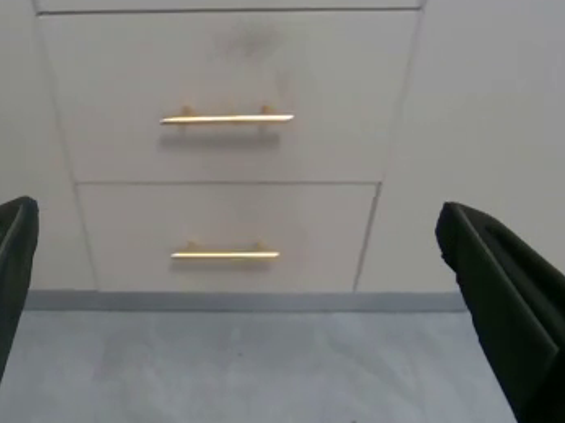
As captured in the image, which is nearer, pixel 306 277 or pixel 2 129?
pixel 2 129

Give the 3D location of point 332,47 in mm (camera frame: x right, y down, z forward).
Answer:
(50, -172, 582)

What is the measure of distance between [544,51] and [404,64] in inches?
5.76

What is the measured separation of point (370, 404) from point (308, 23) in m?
0.538

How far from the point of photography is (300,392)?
79.5cm

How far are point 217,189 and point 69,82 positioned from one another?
0.223 metres

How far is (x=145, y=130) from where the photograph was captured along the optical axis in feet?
2.029

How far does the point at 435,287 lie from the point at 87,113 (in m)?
0.568

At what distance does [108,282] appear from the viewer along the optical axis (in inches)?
30.45

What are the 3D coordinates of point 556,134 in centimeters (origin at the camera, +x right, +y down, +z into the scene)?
(32.0, -9.1, 69.0)

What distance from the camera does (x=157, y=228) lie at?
28.23 inches

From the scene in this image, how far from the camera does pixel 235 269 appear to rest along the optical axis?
778 millimetres

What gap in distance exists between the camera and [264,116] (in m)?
0.607

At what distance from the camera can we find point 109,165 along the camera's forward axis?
64.4 centimetres

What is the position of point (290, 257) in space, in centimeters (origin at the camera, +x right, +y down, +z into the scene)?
(0.8, 6.7, 77.2)

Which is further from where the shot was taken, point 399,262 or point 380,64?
point 399,262

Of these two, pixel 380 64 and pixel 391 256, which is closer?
pixel 380 64

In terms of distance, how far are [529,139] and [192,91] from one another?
16.03 inches

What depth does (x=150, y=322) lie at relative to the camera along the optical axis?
86.3 centimetres

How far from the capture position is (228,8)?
54.2 centimetres

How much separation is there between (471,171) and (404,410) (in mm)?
353
